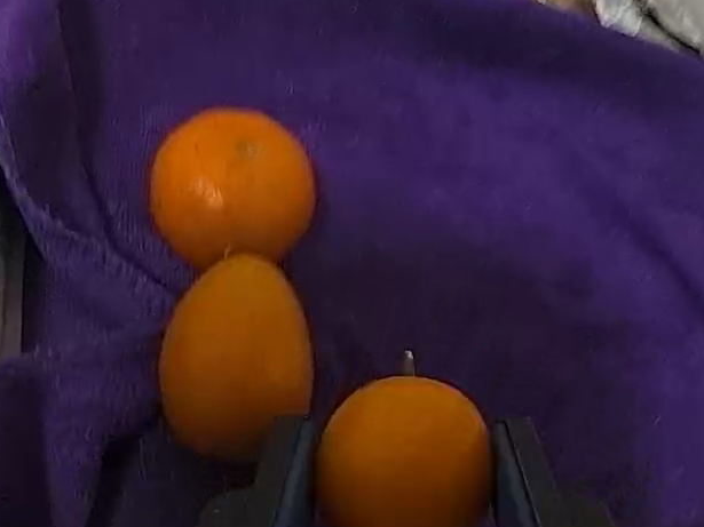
Question: Going by the photo, to move the purple terry towel at 543,194 to where the orange fruit at 238,340 is, would you go right or left?
1: left 2: right
Answer: 1

Question: Is the orange fruit at 238,340 too wide to go between the gripper's fingers at their full opening of 40 millimetres?
1: Yes 2: No
Answer: 2

Question: Using the purple terry towel at 543,194 as the origin, is the orange fruit at 238,340 up or down along the image's vertical axis?
1: up 2: down
Answer: 2

Question: The orange fruit at 238,340 is staying where it is; to get the purple terry towel at 543,194 there, must it go farther from the camera or closer to it?
1: farther 2: closer
Answer: 2

